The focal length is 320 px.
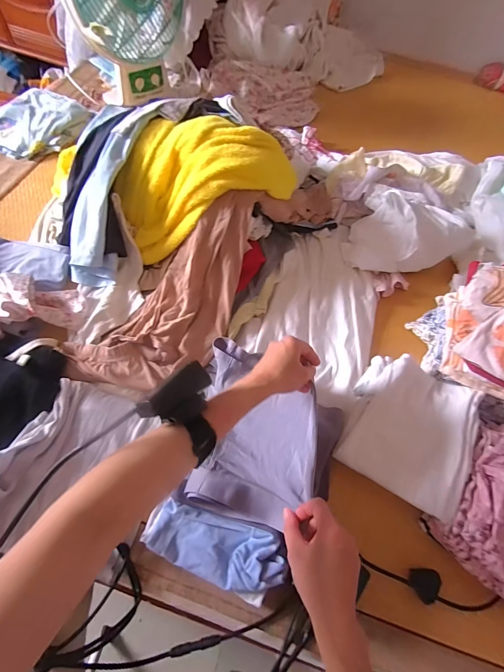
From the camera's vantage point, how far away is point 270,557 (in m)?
0.41

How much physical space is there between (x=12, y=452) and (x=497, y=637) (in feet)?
2.25

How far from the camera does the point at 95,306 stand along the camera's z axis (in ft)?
1.83

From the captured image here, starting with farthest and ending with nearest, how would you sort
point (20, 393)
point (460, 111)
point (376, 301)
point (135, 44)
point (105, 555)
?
point (460, 111)
point (135, 44)
point (376, 301)
point (20, 393)
point (105, 555)

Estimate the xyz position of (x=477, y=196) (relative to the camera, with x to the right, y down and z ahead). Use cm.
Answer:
(57.7, -35.7, 81.8)

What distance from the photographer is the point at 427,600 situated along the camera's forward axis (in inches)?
16.63

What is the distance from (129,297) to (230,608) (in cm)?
49.2

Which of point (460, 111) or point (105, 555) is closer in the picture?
point (105, 555)

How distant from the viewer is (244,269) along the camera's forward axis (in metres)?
0.62

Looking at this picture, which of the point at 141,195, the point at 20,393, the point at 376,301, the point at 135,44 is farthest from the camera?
the point at 135,44

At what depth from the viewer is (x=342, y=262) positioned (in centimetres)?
67.2

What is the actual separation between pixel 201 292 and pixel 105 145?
30.4 centimetres

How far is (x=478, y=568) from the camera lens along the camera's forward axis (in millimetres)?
423

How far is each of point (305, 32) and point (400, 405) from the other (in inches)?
47.34

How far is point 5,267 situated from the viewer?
0.61 metres

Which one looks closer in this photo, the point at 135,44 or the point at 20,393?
the point at 20,393

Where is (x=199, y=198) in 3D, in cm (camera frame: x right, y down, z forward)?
(-8.7, -22.9, 53.3)

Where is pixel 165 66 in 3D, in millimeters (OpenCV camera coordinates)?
(-249, -774, 920)

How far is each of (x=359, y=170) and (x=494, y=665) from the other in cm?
88.5

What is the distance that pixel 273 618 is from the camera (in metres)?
0.40

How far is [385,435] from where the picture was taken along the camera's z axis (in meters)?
0.50

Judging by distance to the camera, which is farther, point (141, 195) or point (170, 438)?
point (141, 195)

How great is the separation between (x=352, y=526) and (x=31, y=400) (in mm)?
505
